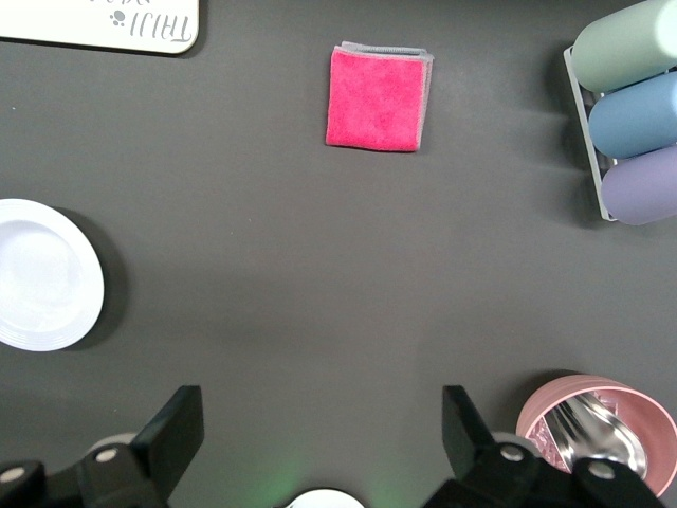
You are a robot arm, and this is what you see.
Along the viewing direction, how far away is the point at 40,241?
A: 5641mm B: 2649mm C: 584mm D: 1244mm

C

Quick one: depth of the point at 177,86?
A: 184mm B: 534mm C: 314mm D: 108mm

B

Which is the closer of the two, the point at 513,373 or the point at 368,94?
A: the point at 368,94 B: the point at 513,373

A

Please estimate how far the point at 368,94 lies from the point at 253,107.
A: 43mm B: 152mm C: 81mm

B

